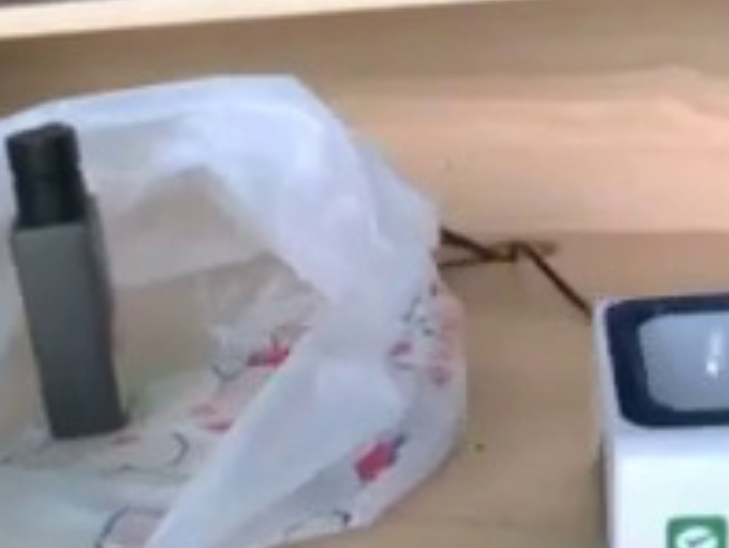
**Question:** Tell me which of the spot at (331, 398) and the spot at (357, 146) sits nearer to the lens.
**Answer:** spot at (331, 398)

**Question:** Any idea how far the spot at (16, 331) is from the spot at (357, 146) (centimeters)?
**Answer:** 20.3

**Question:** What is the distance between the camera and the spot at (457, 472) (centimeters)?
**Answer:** 48.7

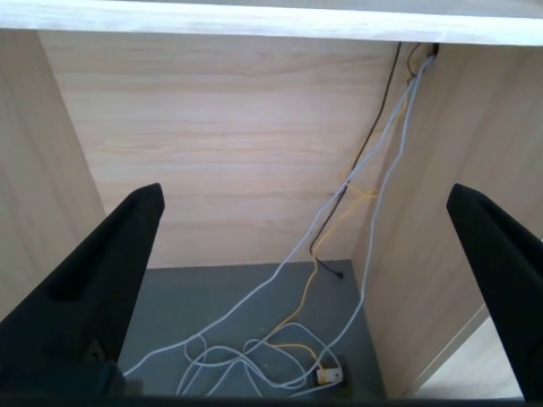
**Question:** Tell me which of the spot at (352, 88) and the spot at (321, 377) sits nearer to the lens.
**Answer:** spot at (352, 88)

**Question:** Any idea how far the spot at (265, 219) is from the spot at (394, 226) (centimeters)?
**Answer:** 36.3

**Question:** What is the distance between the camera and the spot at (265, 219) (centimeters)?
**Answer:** 110.6

